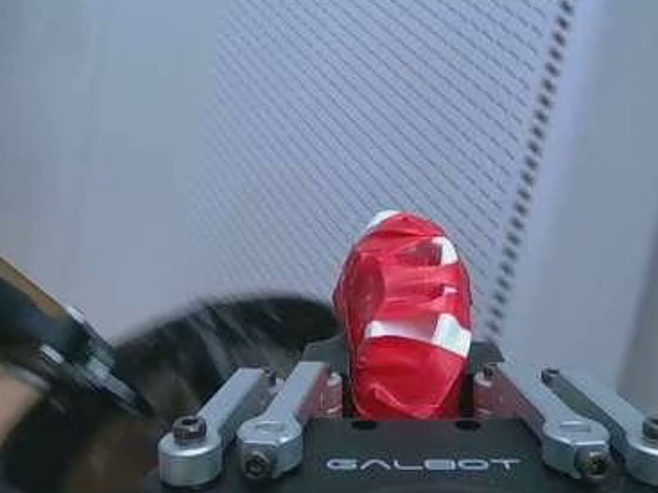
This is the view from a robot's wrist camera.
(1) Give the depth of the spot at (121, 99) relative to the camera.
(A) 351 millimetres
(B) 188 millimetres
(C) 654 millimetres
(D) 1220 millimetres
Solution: (D) 1220 millimetres
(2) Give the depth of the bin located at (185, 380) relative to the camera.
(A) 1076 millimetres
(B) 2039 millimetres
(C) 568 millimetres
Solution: (C) 568 millimetres
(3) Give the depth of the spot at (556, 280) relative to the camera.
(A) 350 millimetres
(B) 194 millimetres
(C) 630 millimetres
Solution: (C) 630 millimetres
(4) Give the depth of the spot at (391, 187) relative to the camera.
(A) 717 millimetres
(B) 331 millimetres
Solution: (A) 717 millimetres
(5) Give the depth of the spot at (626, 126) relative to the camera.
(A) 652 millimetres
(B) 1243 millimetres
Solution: (A) 652 millimetres
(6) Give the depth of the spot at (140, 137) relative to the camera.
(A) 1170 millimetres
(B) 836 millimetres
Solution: (A) 1170 millimetres
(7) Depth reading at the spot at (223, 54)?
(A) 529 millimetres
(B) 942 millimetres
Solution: (B) 942 millimetres
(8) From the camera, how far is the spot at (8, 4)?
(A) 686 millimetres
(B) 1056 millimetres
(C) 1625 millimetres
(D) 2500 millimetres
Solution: (C) 1625 millimetres
